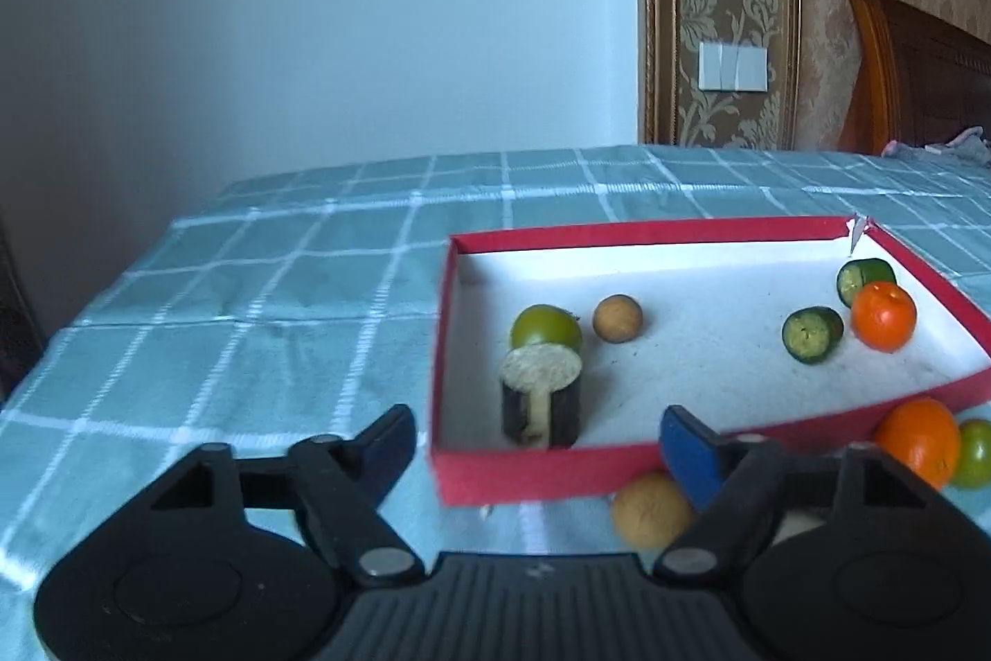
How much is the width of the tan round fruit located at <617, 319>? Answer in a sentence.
The tan round fruit located at <617, 319> is roughly 3 cm across.
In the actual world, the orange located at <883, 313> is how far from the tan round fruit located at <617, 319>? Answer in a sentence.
Taking depth into account, the orange located at <883, 313> and the tan round fruit located at <617, 319> are 16 cm apart.
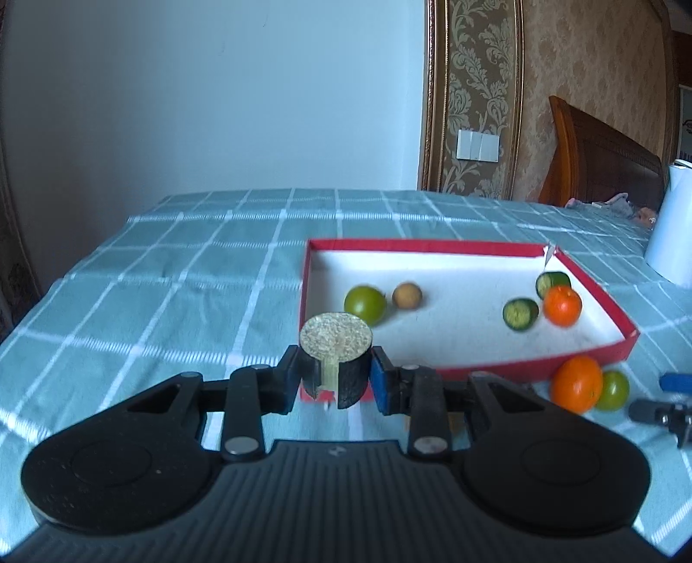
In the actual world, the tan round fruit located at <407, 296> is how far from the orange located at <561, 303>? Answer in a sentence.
Taking depth into account, the tan round fruit located at <407, 296> and the orange located at <561, 303> are 16 cm apart.
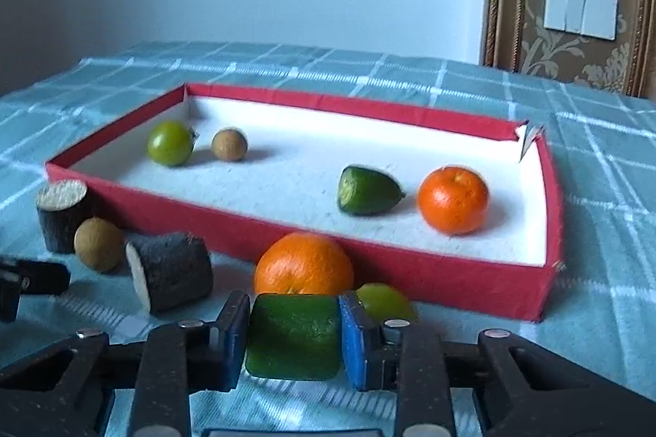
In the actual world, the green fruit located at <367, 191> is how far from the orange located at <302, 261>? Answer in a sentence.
Taking depth into account, the green fruit located at <367, 191> and the orange located at <302, 261> are 10 cm apart.
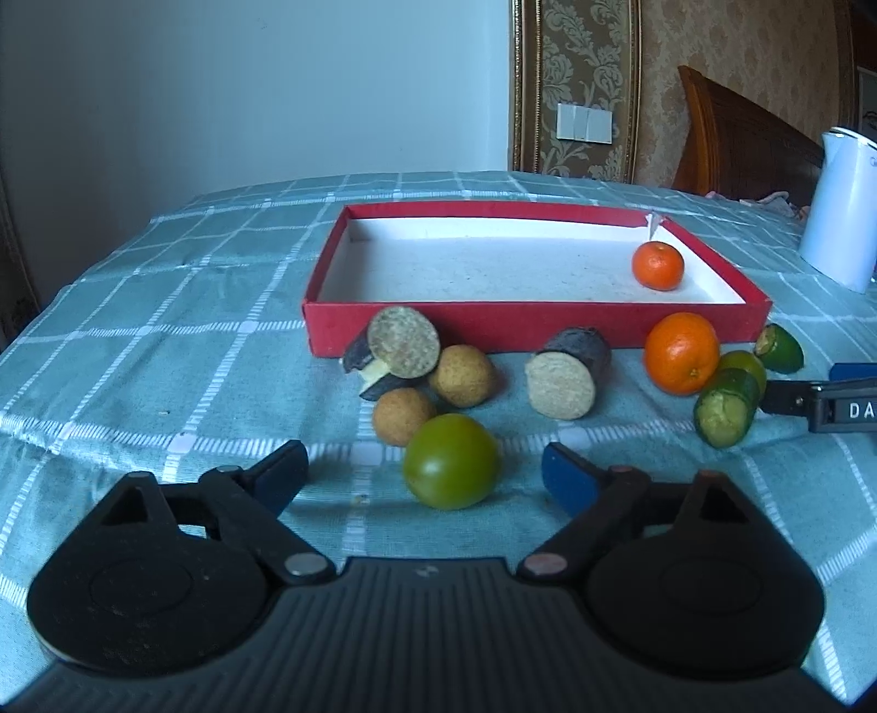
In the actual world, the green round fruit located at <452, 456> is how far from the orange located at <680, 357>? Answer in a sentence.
Taking depth into account, the green round fruit located at <452, 456> and the orange located at <680, 357> are 13 cm apart.
